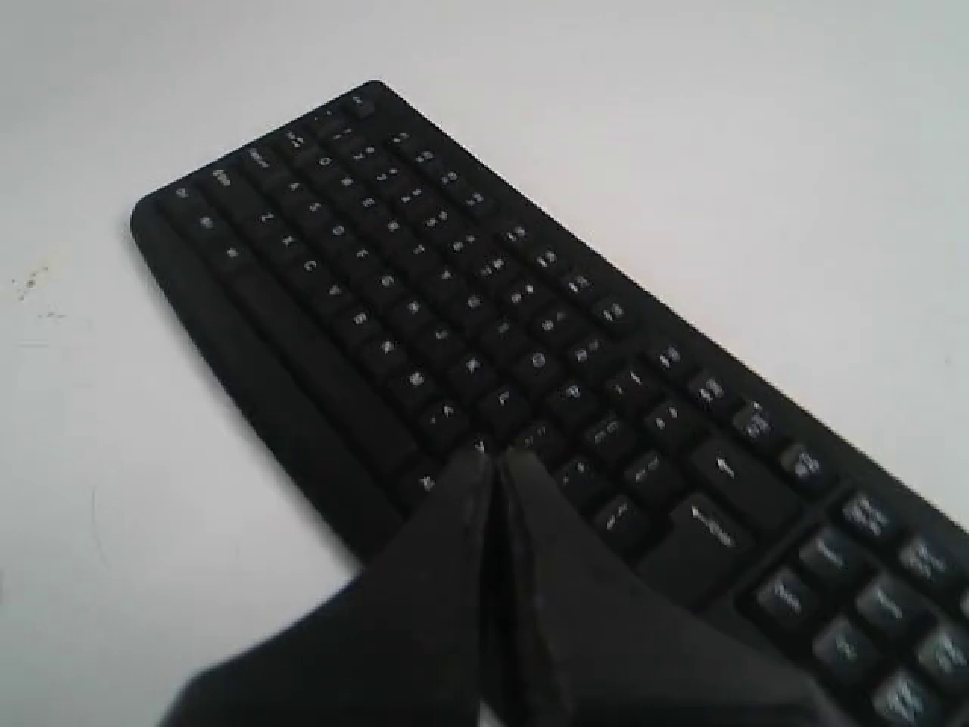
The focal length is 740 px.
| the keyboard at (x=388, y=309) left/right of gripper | Left. |
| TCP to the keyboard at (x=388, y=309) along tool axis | 7 in. |
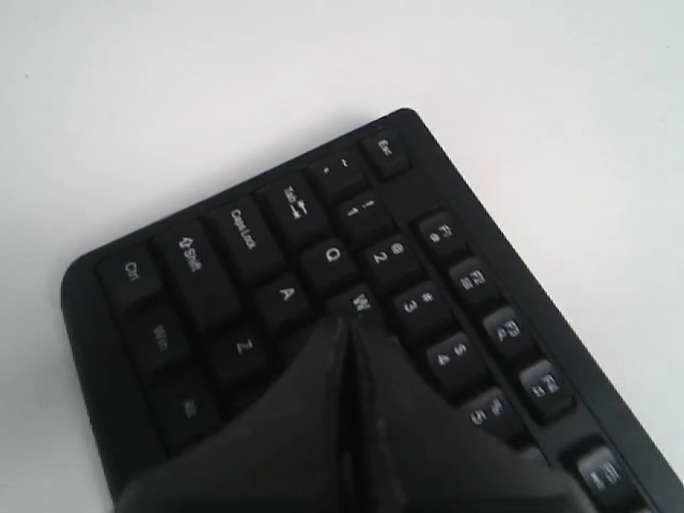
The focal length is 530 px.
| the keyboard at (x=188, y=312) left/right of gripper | Left. |
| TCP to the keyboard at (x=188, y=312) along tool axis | 2 in. |
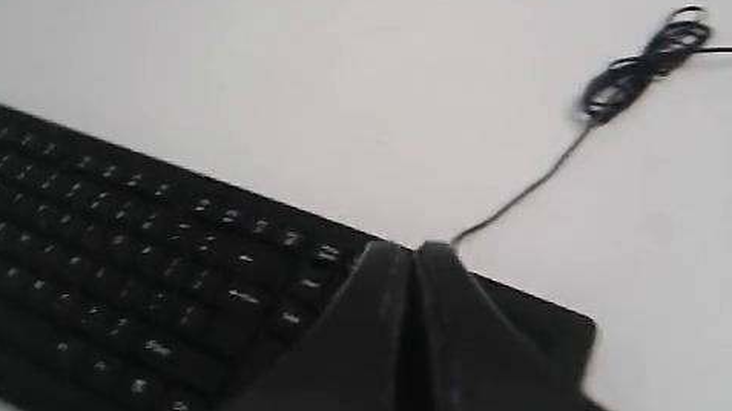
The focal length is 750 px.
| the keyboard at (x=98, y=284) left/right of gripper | Left. |
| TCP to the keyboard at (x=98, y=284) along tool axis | 9 in. |
